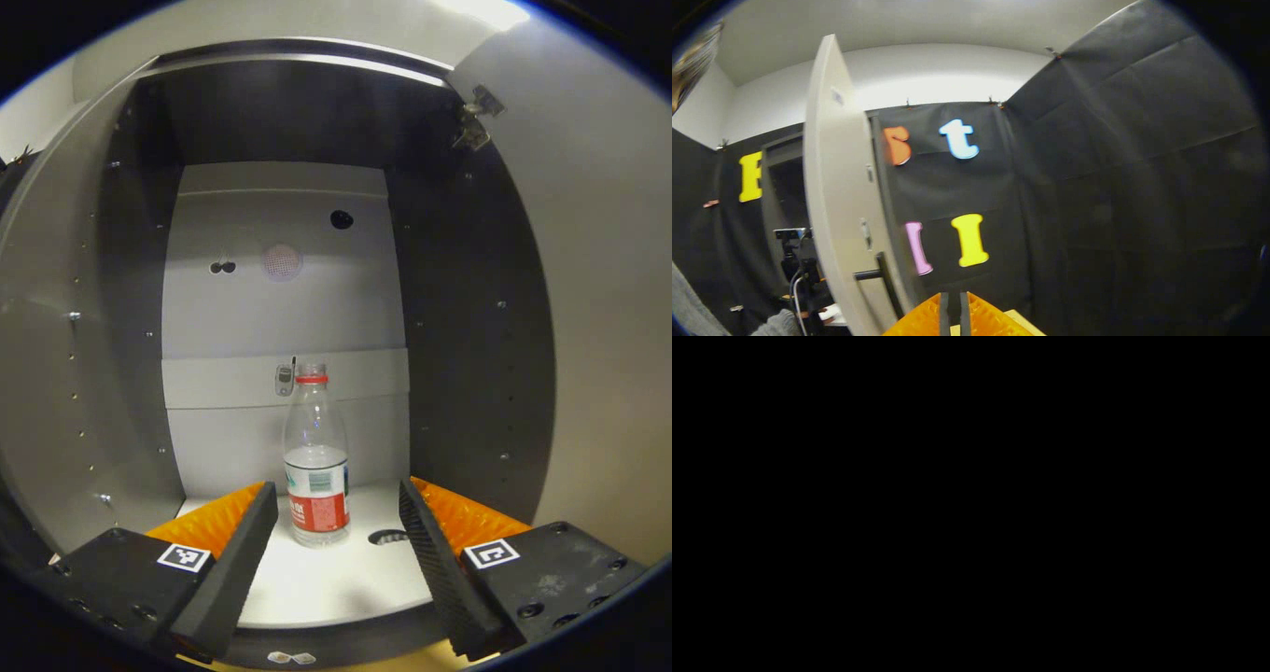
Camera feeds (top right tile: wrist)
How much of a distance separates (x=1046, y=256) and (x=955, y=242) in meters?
0.482

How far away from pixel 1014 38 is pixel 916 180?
6.081 ft

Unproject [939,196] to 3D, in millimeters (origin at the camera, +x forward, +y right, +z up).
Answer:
(1026, -149, -154)

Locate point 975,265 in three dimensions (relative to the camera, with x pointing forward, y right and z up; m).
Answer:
(0.969, 0.032, -0.545)

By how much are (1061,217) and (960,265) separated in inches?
21.45

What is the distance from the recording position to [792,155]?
429mm

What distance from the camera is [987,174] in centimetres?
115.7

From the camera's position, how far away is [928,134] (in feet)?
3.698

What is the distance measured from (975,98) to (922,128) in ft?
1.571

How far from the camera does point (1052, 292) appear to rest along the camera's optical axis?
2.936 feet

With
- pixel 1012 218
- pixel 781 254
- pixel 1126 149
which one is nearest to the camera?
pixel 781 254

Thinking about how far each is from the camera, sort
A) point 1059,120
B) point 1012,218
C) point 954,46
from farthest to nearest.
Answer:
point 954,46 → point 1012,218 → point 1059,120

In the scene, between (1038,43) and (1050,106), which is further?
(1038,43)

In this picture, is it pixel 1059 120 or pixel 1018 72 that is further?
pixel 1018 72

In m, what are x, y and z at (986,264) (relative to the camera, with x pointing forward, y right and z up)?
(0.991, 0.088, -0.543)

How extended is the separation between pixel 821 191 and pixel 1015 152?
1135 millimetres

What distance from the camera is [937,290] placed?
862 millimetres

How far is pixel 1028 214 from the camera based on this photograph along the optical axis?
1112 millimetres

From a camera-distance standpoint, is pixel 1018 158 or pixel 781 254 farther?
pixel 1018 158

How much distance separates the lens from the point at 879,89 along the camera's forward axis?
122.2 centimetres

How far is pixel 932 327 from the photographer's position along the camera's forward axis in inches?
3.09

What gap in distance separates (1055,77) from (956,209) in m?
0.878

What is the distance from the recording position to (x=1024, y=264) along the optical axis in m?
1.052
